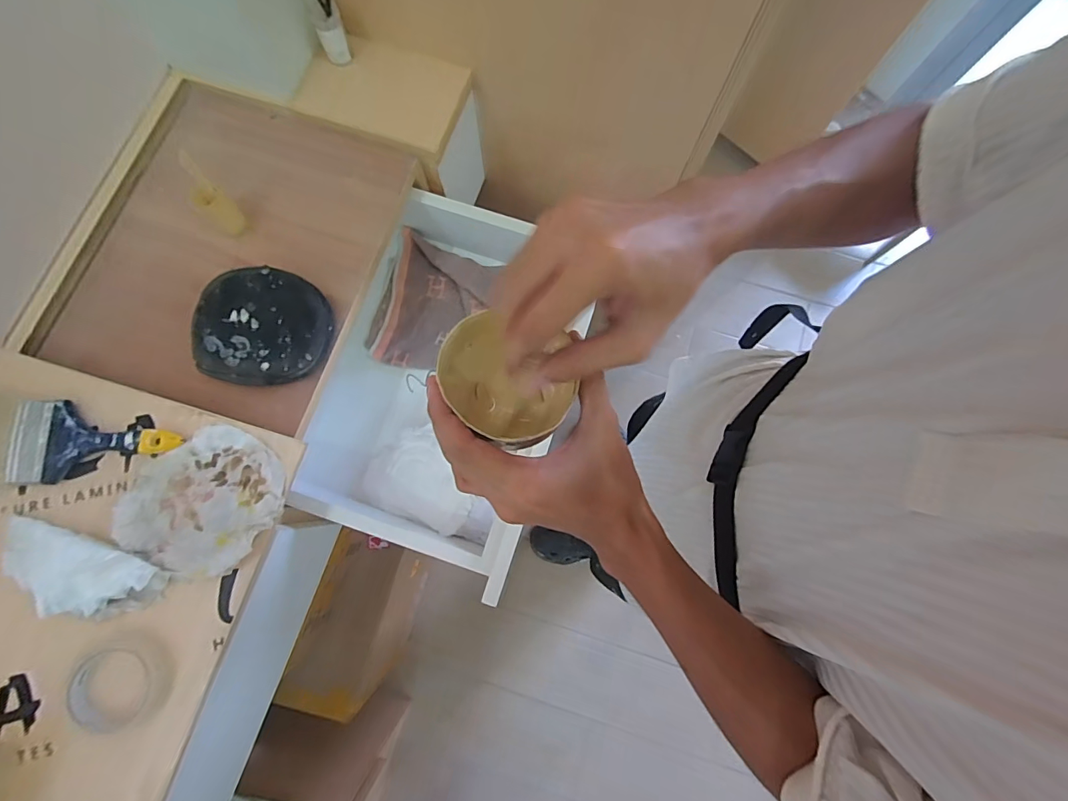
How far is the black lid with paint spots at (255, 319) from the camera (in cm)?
59.2
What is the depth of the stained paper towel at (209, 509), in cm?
52.4
